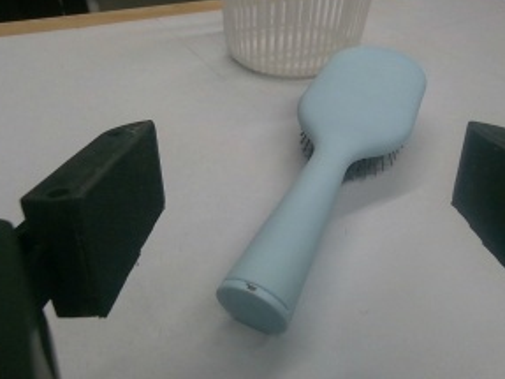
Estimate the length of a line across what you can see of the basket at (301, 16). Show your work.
Real size ~ 12.2 cm
Edges: (224, 16), (365, 16)
Apparent size = 365 - 224 = 141 px
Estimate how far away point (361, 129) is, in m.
0.218
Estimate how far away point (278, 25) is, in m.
0.302
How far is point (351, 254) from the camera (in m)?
0.192
